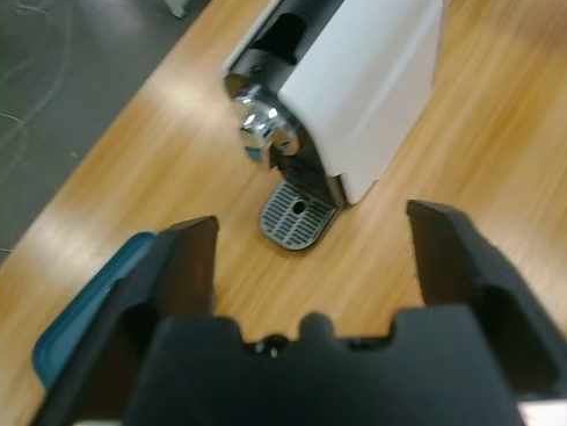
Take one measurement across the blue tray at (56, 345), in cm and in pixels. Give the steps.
Real size ≈ 22.2 cm
Edge pixels: (36, 373), (136, 233)
Apparent size = √((136 - 36)² + (373 - 233)²) = 172 px
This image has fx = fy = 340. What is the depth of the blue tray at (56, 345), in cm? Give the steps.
Depth = focal length · real size / apparent size = 340 · 22.2 / 172 = 43.9 cm
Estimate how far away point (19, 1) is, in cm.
202.8
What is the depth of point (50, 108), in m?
1.699
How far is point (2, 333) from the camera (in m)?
0.485
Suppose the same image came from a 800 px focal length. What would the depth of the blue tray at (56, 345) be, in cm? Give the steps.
Depth = focal length · real size / apparent size = 800 · 22.2 / 172 = 103.3 cm
